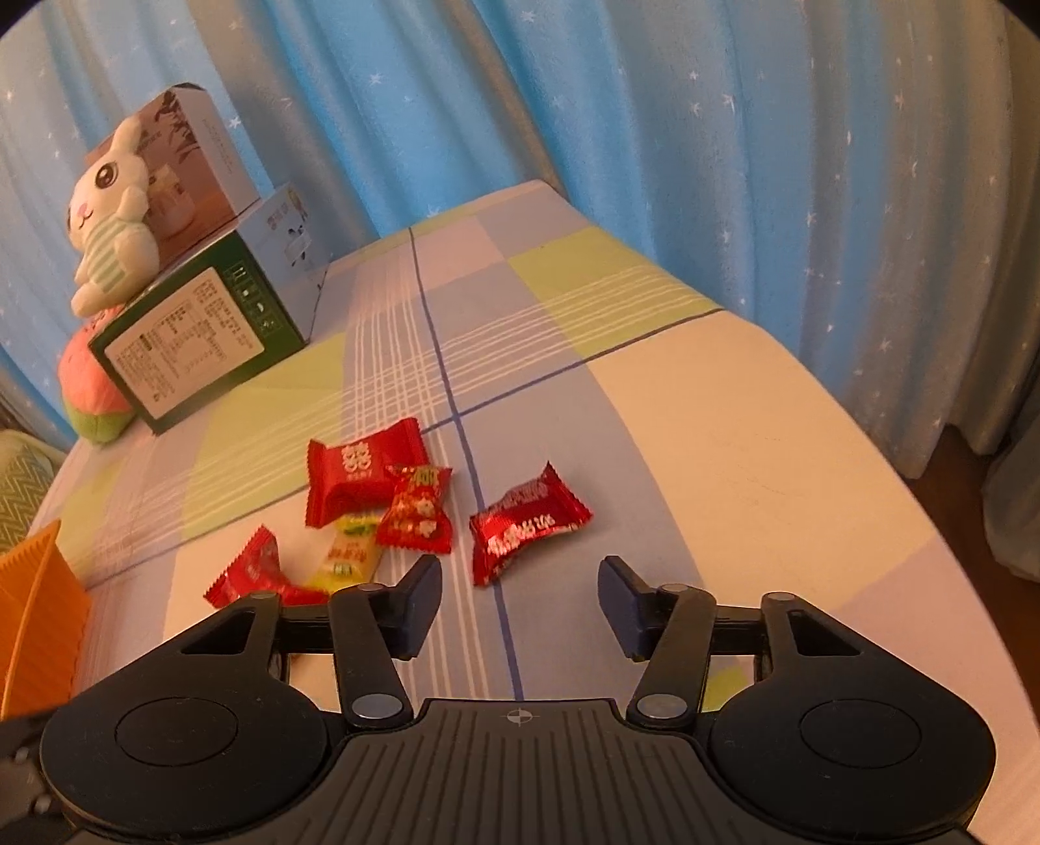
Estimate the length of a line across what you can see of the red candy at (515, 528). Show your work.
Physical span ≈ 4.9 cm
Edges: (472, 559), (570, 491)
Apparent span = √((570 - 472)² + (559 - 491)²) = 119 px
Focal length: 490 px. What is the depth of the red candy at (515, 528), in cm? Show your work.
Distance = focal length · physical span / apparent span = 490 · 4.9 / 119 = 20.2 cm
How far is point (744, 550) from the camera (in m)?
0.169
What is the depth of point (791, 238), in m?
0.638
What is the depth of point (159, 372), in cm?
36.8
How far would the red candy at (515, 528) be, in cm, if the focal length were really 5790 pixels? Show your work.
Distance = focal length · physical span / apparent span = 5790 · 4.9 / 119 = 238.4 cm
